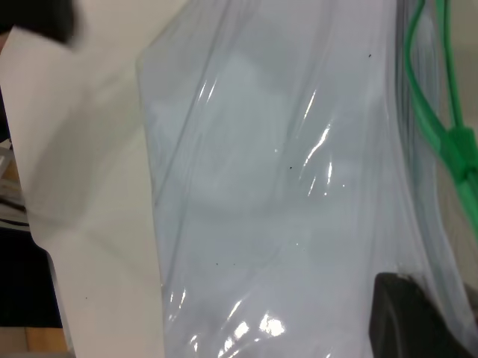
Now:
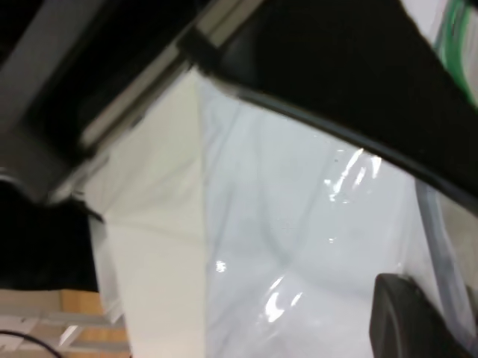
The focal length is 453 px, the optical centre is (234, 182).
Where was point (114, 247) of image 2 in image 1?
[64, 283]
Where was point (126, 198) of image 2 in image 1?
[73, 231]
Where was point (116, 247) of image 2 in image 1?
[66, 283]
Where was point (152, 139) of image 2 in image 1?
[95, 168]
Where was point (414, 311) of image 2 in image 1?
on the gripper
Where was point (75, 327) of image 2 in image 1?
out of view
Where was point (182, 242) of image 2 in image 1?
[130, 272]
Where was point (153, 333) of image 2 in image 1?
out of view
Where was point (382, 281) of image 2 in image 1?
on the gripper
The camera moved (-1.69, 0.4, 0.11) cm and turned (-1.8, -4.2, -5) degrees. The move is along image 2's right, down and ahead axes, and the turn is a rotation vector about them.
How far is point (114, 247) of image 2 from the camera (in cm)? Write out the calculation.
Match in image 1: (64, 283)
Lens distortion: small
With the camera's turn undone = (64, 283) rotated by (1.8, 4.2, 5) degrees = (95, 253)
Shift in x = 95 - 114 = -19 px
Pixels from centre = 95 - 234 = -139 px
Depth = (focal length * move right - pixels from centre * move ahead) / shift = (453 * (-1.69) - (-139) * 0.11) / (-19) = (-765.57 - (-15.29)) / (-19) = -750.28 / (-19) = 39.5 cm
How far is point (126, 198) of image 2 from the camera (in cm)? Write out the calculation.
Match in image 1: (73, 231)
Lens distortion: small
With the camera's turn undone = (73, 231) rotated by (1.8, 4.2, 5) degrees = (107, 203)
Shift in x = 107 - 126 = -19 px
Pixels from centre = 107 - 234 = -127 px
Depth = (focal length * move right - pixels from centre * move ahead) / shift = (453 * (-1.69) - (-127) * 0.11) / (-19) = (-765.57 - (-13.97)) / (-19) = -751.6 / (-19) = 39.6 cm
